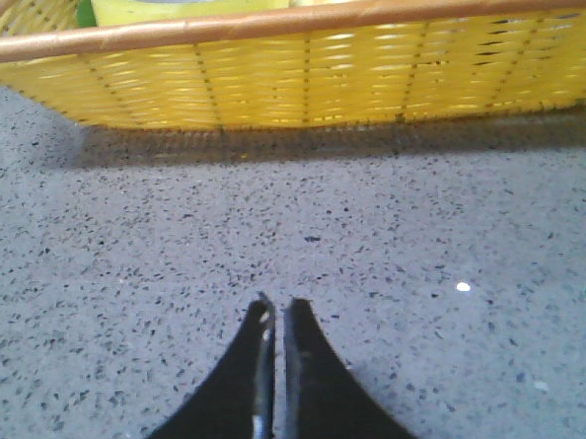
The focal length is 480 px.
sideways offset the tape seen at x=124, y=0 vs gripper
1. 3.0 in to the right
2. 3.0 in to the left
Answer: 2
Does the TCP fall short of the yellow basket seen at x=494, y=50 after 2 in along its heading?
1. No
2. Yes
Answer: 2
Is the yellow basket seen at x=494, y=50 positioned to the left or right of the gripper in this frame?
1. left
2. right
Answer: 2
Vertically, in the gripper's view, how far is the yellow basket seen at x=494, y=50 from the jaws' center line?
1. 2.3 in up
2. 2.3 in down
Answer: 1
In the wrist cam, what up/down offset separates the end effector's pointing axis from the tape seen at x=124, y=0?
1. 3.2 in down
2. 3.2 in up
Answer: 2
